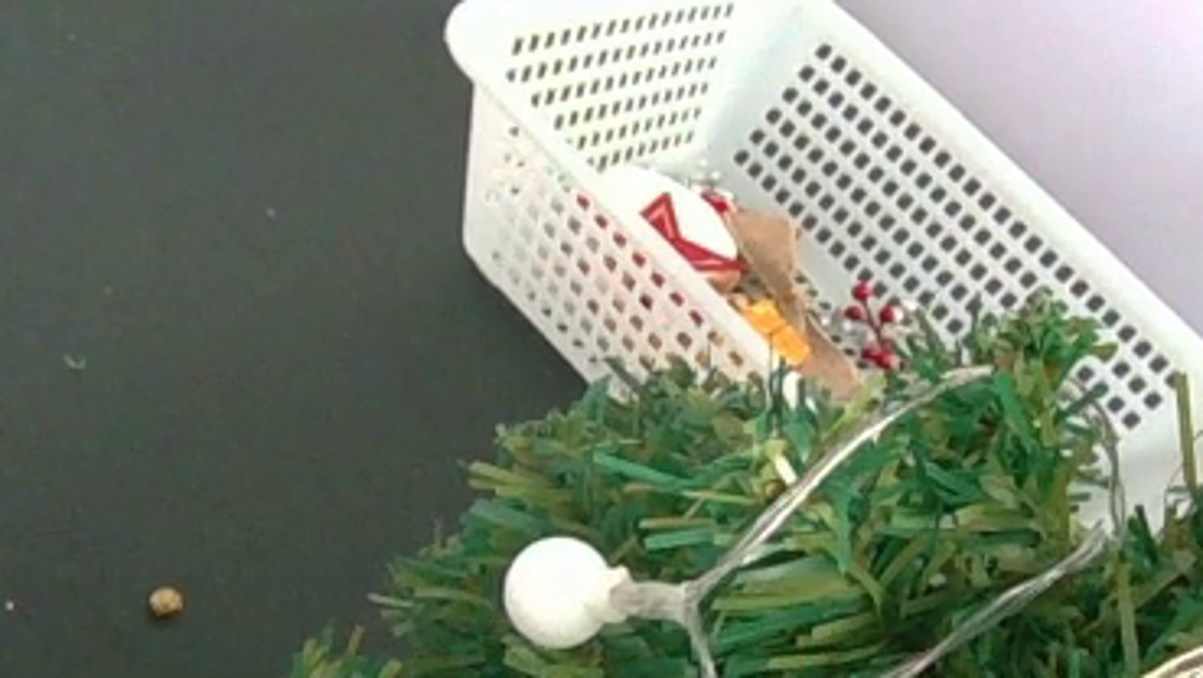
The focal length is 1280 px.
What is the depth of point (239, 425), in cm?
45.5
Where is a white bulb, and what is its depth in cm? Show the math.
Position in the image: (559, 585)
Edges: (558, 648), (568, 538)
Span in the image = √((568 - 558)² + (648 - 538)²) = 110 px
Physical span ≈ 1.5 cm
Distance from the camera = focal length · physical span / span in the image = 1280 · 1.5 / 110 = 17.5 cm
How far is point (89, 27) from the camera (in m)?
0.548
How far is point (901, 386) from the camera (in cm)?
17.9
